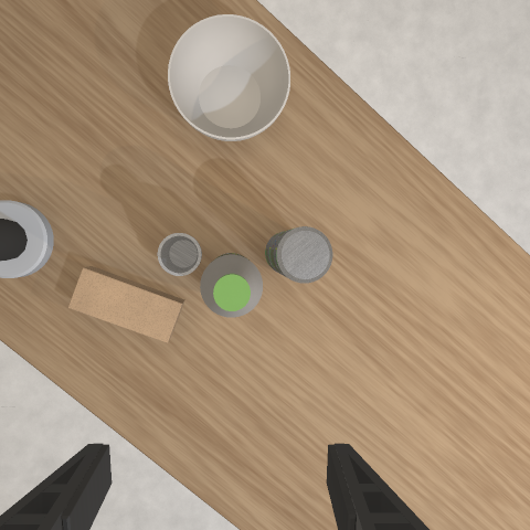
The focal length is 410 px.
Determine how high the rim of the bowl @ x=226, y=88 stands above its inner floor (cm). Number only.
6

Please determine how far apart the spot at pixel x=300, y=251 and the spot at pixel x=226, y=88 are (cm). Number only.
24

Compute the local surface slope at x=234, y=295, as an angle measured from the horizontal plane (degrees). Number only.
0

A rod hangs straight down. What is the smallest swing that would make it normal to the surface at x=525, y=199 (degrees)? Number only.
0

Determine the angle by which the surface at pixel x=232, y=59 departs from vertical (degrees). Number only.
39

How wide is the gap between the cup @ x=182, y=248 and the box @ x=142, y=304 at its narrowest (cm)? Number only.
3

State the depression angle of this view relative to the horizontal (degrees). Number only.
84

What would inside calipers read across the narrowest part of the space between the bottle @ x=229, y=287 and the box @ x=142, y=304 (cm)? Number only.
3

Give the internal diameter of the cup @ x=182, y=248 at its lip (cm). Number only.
4

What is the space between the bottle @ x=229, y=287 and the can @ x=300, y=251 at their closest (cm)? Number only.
2

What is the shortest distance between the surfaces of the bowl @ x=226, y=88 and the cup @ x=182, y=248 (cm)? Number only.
11

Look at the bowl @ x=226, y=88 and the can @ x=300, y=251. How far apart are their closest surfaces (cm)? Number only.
11

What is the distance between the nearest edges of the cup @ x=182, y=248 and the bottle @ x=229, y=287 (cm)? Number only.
1

